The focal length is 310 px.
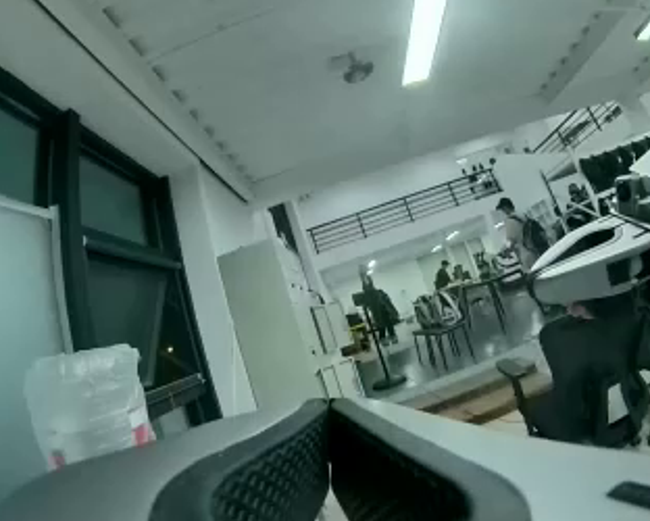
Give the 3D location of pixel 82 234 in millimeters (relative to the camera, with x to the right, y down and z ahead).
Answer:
(-1074, -110, 1186)

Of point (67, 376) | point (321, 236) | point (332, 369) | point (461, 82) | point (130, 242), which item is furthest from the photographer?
point (321, 236)

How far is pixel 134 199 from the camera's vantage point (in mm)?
1963

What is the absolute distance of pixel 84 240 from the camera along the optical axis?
1.190 m

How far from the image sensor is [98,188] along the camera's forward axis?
1592 mm

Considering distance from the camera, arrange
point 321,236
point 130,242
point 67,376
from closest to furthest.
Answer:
1. point 67,376
2. point 130,242
3. point 321,236

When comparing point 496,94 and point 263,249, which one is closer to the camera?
point 263,249

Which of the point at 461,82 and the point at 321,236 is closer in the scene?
the point at 461,82

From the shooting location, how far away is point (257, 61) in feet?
5.751

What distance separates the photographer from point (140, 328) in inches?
65.98

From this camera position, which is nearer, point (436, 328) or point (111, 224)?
point (111, 224)

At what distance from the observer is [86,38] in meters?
1.007

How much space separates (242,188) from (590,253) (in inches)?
122.44

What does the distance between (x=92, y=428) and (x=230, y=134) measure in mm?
2338

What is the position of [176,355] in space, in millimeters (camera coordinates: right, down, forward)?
(-961, 619, 1884)

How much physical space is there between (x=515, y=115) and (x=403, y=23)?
84.13 inches

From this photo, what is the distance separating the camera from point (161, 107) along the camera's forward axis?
5.413ft

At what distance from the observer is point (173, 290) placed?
1.951 m

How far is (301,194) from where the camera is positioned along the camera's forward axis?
327.6 centimetres

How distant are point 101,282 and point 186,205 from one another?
892 millimetres

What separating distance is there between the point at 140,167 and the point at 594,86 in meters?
4.641

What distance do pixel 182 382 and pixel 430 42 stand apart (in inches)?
94.18

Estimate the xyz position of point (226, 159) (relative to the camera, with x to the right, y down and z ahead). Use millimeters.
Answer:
(-879, -900, 2648)
